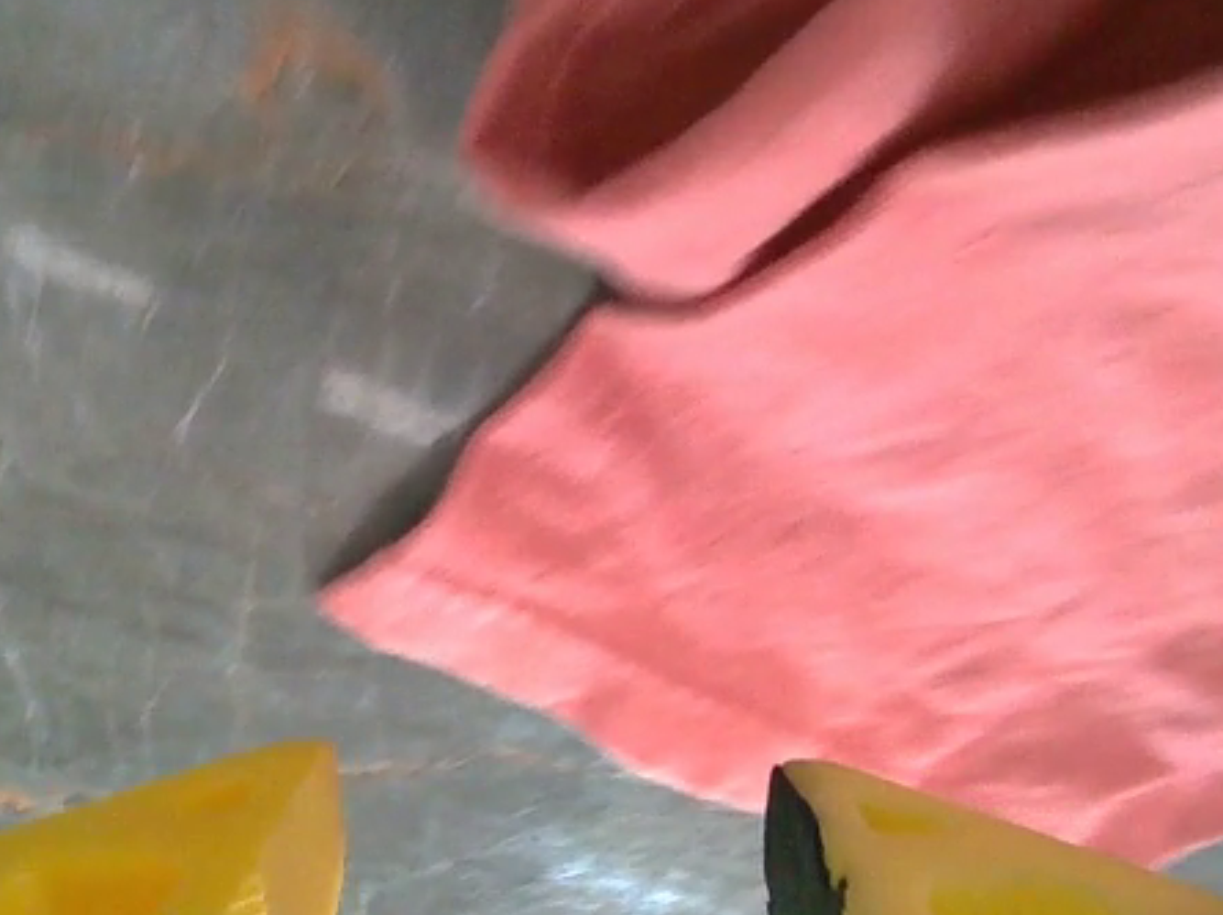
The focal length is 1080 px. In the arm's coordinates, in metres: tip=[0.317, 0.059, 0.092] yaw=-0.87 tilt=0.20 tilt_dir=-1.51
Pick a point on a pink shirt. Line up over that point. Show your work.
Pink shirt: at (993, 504)
Where the gripper would land: (468, 383)
Gap right in the picture ≈ 0.086 m
Gap up in the picture ≈ -0.030 m
Picture right, in the arm's axes = (cos(yaw), sin(yaw)) = (cos(-0.87), sin(-0.87)) = (0.645, -0.764)
Picture up, in the arm's axes = (-sin(yaw), cos(yaw)) = (0.764, 0.645)
Move = gap right × picture right + gap up × picture up = 0.086 × (0.645, -0.764) + (-0.030) × (0.764, 0.645) = (0.033, -0.085) m
Target = tip + move = (0.317, 0.059) + (0.033, -0.085) = (0.350, -0.026) m
Distance to move = √(0.033² + (-0.085)²) = 0.091 m
Lined up before moving (within 0.02 m)? 0.091 ≥ 0.02, so no
